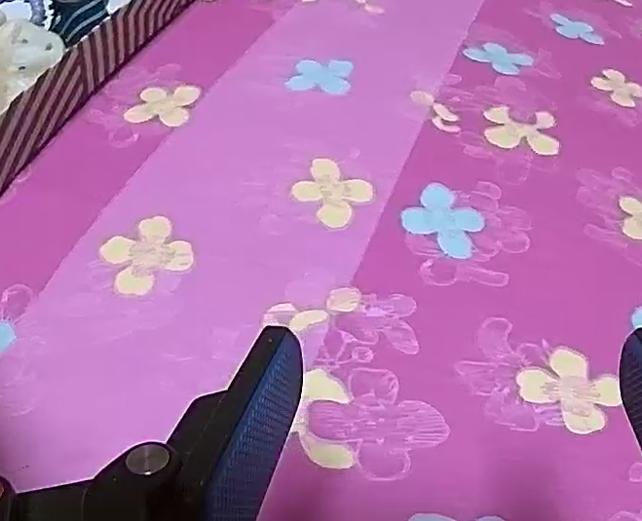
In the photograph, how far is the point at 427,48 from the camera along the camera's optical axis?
1.173ft

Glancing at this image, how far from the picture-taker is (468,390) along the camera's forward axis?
21.9 centimetres

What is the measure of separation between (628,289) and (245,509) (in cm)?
22.4

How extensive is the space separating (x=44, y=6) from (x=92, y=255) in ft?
0.737

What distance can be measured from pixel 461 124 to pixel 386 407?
17.0 cm

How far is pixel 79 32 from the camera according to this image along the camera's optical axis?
332 millimetres

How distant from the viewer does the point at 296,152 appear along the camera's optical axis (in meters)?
0.291

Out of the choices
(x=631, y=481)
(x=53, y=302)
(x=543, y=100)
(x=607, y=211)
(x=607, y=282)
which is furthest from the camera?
(x=543, y=100)

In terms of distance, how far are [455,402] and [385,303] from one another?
5.0cm

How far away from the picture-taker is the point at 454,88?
0.332 metres

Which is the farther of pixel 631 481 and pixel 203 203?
pixel 203 203

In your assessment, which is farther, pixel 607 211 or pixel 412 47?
pixel 412 47

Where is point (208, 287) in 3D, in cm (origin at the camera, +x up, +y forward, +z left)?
(-1.2, 24.1, 4.6)

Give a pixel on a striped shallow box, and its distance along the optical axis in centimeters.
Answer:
(57, 99), 27.7 centimeters

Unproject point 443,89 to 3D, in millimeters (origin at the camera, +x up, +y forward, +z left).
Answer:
(99, 332, -70)

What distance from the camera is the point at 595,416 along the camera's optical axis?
21.2cm

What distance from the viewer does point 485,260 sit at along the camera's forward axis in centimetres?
25.7

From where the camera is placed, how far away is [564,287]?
24.9cm
